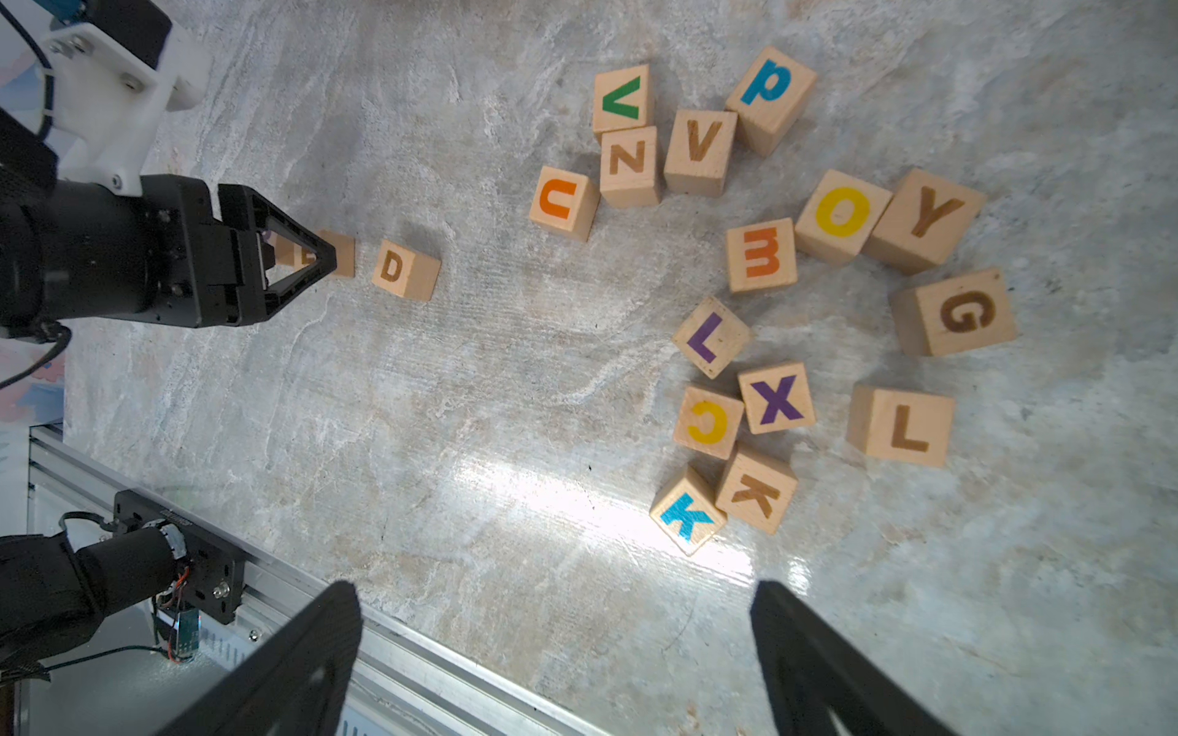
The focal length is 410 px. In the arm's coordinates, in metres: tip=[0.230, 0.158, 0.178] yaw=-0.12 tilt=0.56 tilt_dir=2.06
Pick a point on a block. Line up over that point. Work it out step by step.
Block: at (954, 315)
Where the gripper would land: (658, 452)
Gap right in the picture ~ 0.129 m
Gap up in the picture ~ 0.072 m
Picture right, in the arm's axes = (cos(yaw), sin(yaw)) = (cos(-0.12), sin(-0.12)) = (0.993, -0.120)
Picture up, in the arm's axes = (-sin(yaw), cos(yaw)) = (0.120, 0.993)
Move = gap right * picture right + gap up * picture up = 0.129 * (0.993, -0.120) + 0.072 * (0.120, 0.993) = (0.137, 0.056) m
Target = tip + move = (0.230, 0.158) + (0.137, 0.056) = (0.367, 0.214) m
Distance to move = sqrt(0.137**2 + 0.056**2) = 0.148 m
Already lined up (within 0.02 m)? 0.148 >= 0.02, so no
